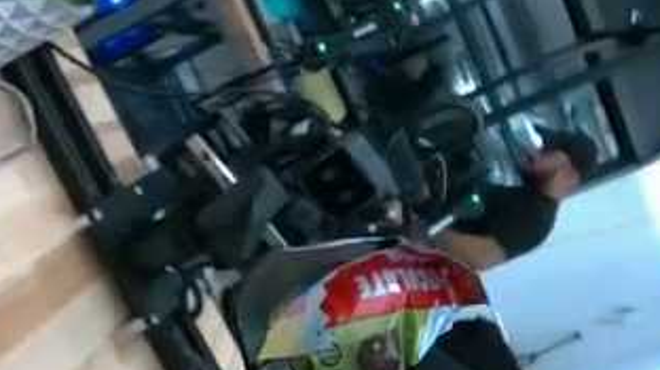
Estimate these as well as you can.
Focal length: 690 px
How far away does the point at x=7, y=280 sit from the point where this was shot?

around 48.1 centimeters

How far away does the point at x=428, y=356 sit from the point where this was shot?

around 9.2 centimeters

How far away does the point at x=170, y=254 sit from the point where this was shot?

around 60.9 centimeters

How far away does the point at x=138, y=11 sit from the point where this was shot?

around 211.6 centimeters

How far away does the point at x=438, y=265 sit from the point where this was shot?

around 9.3 centimeters

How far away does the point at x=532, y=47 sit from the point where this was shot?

around 443.1 centimeters

